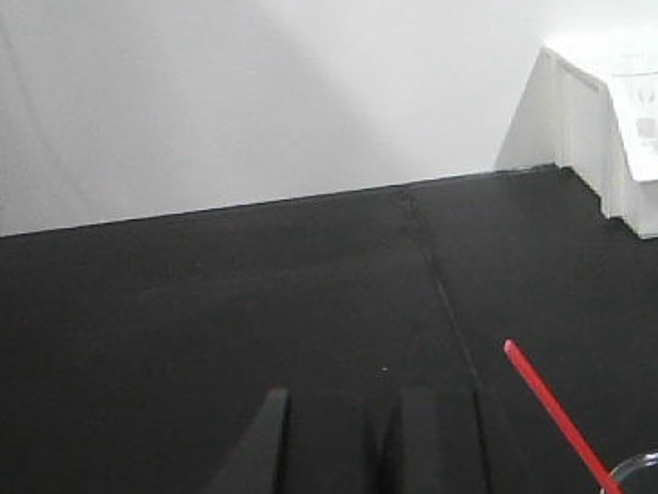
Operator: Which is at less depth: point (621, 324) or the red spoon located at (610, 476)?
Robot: red spoon located at (610, 476)
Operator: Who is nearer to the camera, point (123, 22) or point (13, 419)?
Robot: point (13, 419)
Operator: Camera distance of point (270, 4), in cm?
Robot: 77.2
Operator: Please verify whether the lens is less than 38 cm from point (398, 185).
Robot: no
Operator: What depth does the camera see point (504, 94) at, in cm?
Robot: 80.9
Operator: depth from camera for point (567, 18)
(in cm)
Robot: 78.6
